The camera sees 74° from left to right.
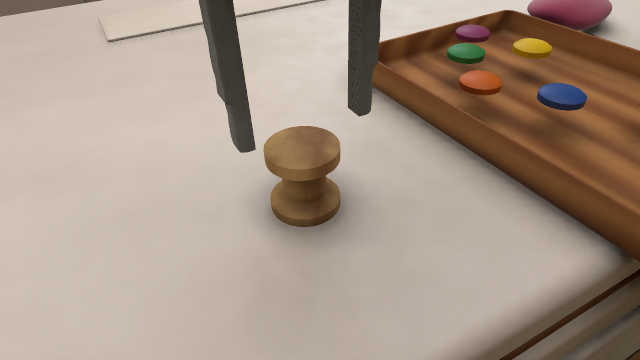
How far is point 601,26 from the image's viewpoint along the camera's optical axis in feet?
2.056

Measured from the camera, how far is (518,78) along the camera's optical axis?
495mm

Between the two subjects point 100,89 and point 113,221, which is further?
point 100,89

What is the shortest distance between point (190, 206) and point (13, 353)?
5.72 inches

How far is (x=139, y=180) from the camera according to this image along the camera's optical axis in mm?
373

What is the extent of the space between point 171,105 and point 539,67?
0.440 m

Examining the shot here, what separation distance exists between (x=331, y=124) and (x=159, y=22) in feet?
1.389

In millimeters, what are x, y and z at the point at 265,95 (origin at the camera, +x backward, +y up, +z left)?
(-491, 98, 63)

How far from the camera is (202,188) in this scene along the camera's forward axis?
0.362 metres

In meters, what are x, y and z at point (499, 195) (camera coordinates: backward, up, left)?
(-0.342, -0.013, -0.145)

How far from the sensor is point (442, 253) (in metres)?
0.297

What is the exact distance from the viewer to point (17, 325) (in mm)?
263

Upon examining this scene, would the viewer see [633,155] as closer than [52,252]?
No

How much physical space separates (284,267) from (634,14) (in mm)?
710

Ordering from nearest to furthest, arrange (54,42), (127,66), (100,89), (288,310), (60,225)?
1. (288,310)
2. (60,225)
3. (100,89)
4. (127,66)
5. (54,42)

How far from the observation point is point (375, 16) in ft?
0.882

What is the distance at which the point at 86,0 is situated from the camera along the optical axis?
2.039 m

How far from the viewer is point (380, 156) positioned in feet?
1.278

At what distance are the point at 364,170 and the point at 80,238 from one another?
0.763 ft

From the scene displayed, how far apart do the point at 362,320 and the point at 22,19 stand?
0.818 meters

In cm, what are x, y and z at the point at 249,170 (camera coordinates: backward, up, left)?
(-37.9, 0.9, 6.3)

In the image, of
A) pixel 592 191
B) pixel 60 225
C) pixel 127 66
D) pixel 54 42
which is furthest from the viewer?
pixel 54 42
